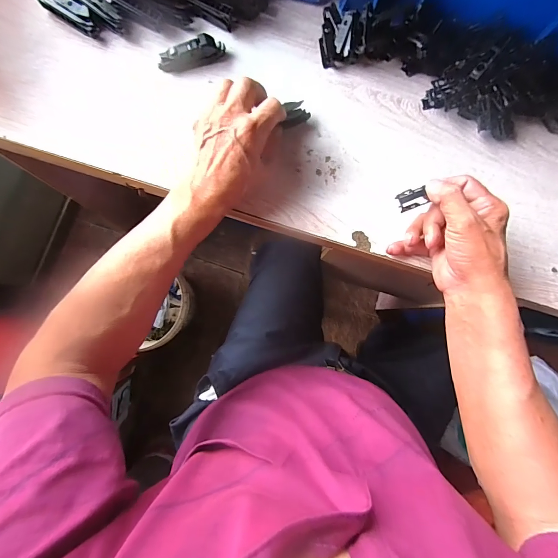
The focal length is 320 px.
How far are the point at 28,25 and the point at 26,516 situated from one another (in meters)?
0.509

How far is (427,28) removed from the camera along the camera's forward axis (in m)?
0.378

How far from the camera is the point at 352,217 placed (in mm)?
380

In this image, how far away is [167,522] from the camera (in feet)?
0.668

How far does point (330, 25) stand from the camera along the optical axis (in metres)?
0.386

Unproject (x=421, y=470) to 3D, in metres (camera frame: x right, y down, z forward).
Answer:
(0.126, 0.169, 0.284)

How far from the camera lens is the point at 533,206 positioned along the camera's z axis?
391mm

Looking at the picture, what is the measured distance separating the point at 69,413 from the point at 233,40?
439mm

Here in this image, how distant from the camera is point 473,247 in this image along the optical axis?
11.44 inches

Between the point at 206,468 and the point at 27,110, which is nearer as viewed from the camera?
the point at 206,468

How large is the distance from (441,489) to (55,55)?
2.019 ft

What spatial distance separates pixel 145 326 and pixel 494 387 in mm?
345

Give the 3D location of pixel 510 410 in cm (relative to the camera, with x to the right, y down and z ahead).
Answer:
(20.6, 11.6, 28.4)

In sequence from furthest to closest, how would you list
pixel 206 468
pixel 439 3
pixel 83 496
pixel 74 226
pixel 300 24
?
pixel 74 226 → pixel 300 24 → pixel 439 3 → pixel 206 468 → pixel 83 496

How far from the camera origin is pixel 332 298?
46.03 inches

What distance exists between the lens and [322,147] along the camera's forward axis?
38.8 centimetres

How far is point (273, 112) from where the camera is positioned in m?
0.314

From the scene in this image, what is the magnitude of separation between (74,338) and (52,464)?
102mm

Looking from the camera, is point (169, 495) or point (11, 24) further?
point (11, 24)

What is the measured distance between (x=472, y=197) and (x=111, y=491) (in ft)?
1.310

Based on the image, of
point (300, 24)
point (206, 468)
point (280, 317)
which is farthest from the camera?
point (280, 317)

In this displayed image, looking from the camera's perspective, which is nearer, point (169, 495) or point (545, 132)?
point (169, 495)

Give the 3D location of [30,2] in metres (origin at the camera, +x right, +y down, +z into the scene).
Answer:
(-0.301, -0.335, 0.382)
